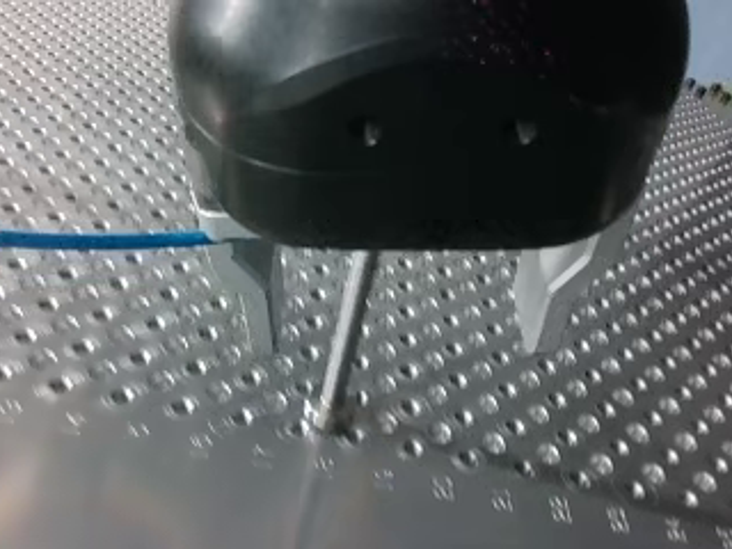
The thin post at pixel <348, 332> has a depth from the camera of 0.222 m.
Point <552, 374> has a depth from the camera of 0.294 m.
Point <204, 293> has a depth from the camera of 0.286 m.
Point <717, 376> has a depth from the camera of 0.317 m.
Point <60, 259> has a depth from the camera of 0.286 m.
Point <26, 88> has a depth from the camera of 0.418 m.
